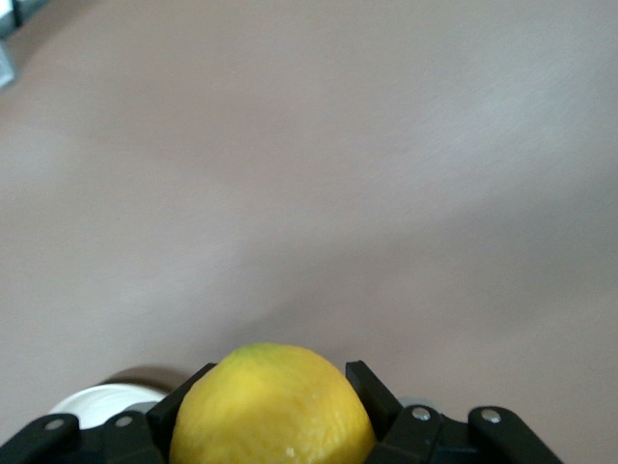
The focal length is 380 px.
Input: In this image, is the lemon at column 275, row 412 over 0.08 m away from the camera?
Output: yes
Input: Who's farther from the camera here, point column 232, row 377 or point column 268, row 218?
Output: point column 268, row 218
Input: what depth is point column 339, row 100 at
Measure in metres. Round it.
Output: 0.28 m
Input: Quick one: depth of point column 389, row 18 in metres? Round it.
Output: 0.27 m
Input: How far is point column 297, row 108 from where the picture was taken in metres? Round it.
Output: 0.28 m
Input: Can you tell how far point column 320, row 19 is from the camera in metres? Round it.
Output: 0.27 m
Input: depth of point column 253, row 366
Measure in metres. Round it.
Output: 0.12 m
